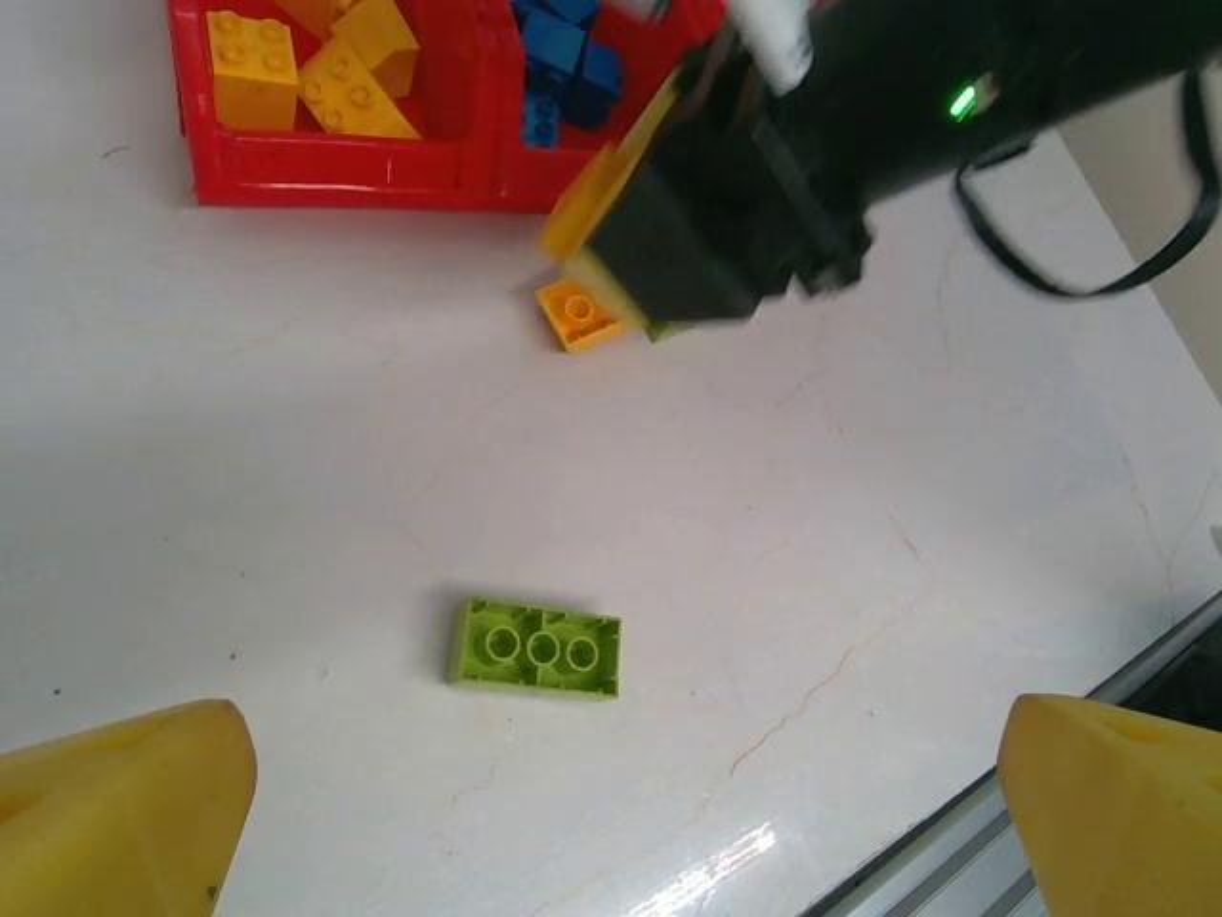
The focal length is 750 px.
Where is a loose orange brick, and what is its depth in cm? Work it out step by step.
Pixel: (581, 312)
Edges: (564, 279), (597, 345)
Size in pixels = sqrt((597 - 564)**2 + (345 - 279)**2) = 74 px
Real size ~ 3.5 cm
Distance from the camera = focal length * real size / size in pixels = 750 * 3.5 / 74 = 35.5 cm
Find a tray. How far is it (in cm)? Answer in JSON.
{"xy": [344, 182], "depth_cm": 30.7}
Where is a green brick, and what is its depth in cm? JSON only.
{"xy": [537, 648], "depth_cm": 29.3}
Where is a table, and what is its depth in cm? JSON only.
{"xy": [860, 574], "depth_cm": 39.4}
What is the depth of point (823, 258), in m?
0.205
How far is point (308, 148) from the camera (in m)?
0.292
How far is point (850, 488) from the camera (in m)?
0.414
